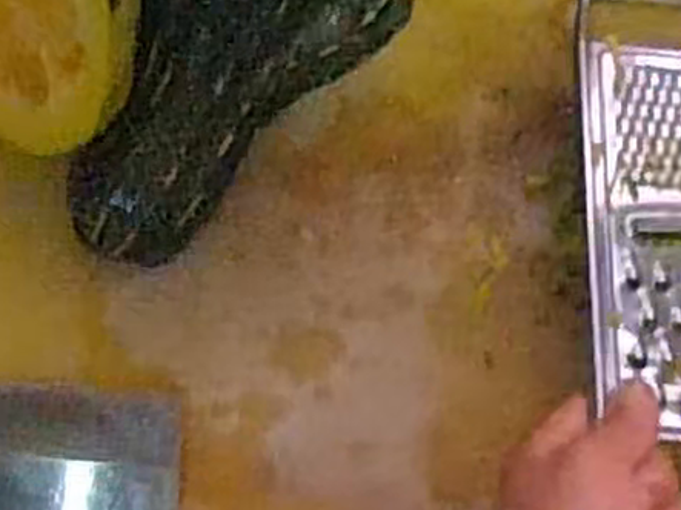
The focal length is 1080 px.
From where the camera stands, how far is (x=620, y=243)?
1.538ft

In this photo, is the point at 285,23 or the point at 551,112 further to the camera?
the point at 551,112

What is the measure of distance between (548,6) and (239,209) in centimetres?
17.5

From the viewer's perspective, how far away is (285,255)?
49.5 cm

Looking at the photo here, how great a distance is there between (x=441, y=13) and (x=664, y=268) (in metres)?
0.156

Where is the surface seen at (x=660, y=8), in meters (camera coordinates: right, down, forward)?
(0.145, -0.113, 0.529)

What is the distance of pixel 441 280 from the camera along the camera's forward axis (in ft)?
1.660

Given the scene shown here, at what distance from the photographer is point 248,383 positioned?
486 millimetres

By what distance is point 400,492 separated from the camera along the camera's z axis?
0.485 metres

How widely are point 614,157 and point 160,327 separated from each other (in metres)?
0.209

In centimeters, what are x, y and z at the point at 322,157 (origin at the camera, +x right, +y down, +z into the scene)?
(-1.0, -4.5, 50.5)

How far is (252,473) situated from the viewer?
0.479m

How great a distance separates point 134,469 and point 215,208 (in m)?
0.123

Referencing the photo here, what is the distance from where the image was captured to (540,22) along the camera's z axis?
52.6 cm

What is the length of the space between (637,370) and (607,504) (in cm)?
7.5

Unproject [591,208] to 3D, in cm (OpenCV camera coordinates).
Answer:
(10.3, -1.9, 47.3)

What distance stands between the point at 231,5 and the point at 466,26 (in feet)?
0.404

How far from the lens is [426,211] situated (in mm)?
510

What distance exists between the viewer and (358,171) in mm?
508
